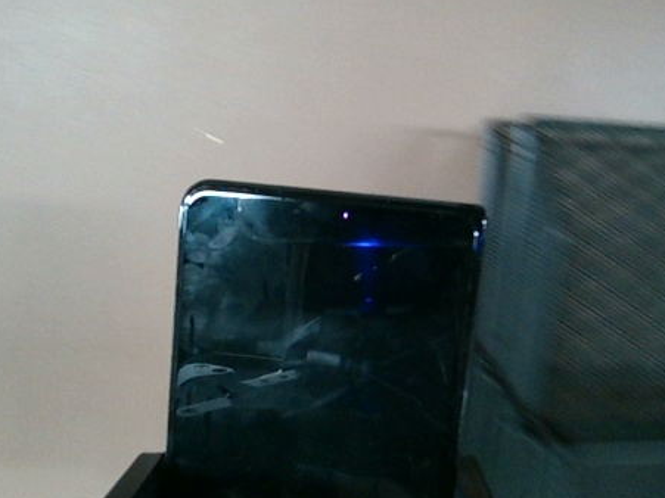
<question>Need to know if the spot at x=384, y=95 is further from the camera than the spot at x=263, y=391. (yes/no)</question>
<answer>Yes</answer>
<question>dist the spot at x=384, y=95 to the spot at x=485, y=33? No need to be exact. Say it as you would aloud.</question>
<answer>Seventy-two millimetres</answer>
<question>Camera distance of the long black phone at x=323, y=355? No need to be exact. Say it as you would aloud.</question>
<answer>One hundred thirty-eight millimetres</answer>
<question>What depth does the camera see the spot at x=142, y=398 at? No need to be exact. Say it as you would aloud.</question>
<answer>Three hundred seventy-nine millimetres</answer>
<question>How far is the spot at x=142, y=398 located from the long black phone at x=323, y=355? No need to be exact. Say it as you would aloud.</question>
<answer>Two hundred eighty-one millimetres</answer>
<question>What distance separates the spot at x=485, y=33 from the camera? No need to be exact. Say it as you would aloud.</question>
<answer>Three hundred forty-eight millimetres</answer>
<question>Could you estimate how far the spot at x=28, y=179 is from the camera? No need to be exact. Say it as you would aloud.</question>
<answer>Three hundred fifty millimetres</answer>
<question>The spot at x=628, y=386 is how far from the camera? No need to be exact. Say it as you would aloud.</question>
<answer>Three hundred ninety-five millimetres</answer>
